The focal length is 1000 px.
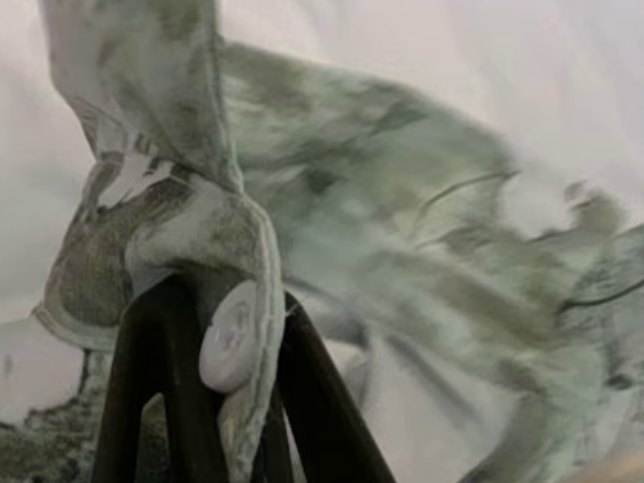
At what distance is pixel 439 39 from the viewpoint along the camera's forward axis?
49.5 centimetres

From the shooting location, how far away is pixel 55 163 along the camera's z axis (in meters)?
0.38

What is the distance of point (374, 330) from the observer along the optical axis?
1.119ft

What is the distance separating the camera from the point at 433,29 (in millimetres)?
495

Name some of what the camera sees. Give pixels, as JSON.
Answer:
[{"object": "shirt", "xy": [121, 36]}]
